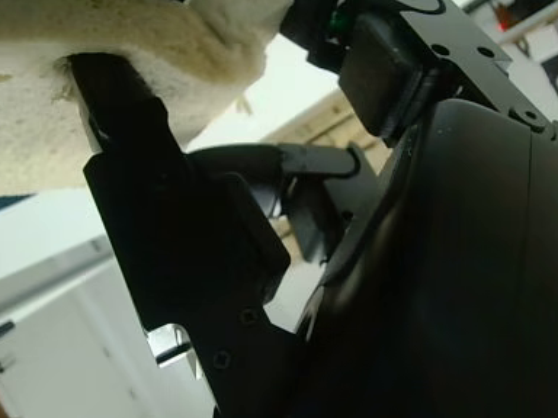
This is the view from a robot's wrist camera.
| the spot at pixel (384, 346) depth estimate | 5 cm. |
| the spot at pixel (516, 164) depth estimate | 7 cm. |
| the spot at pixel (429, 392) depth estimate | 5 cm. |
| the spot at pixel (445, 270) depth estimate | 6 cm. |
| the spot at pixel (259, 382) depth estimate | 7 cm. |
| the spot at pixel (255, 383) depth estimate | 7 cm. |
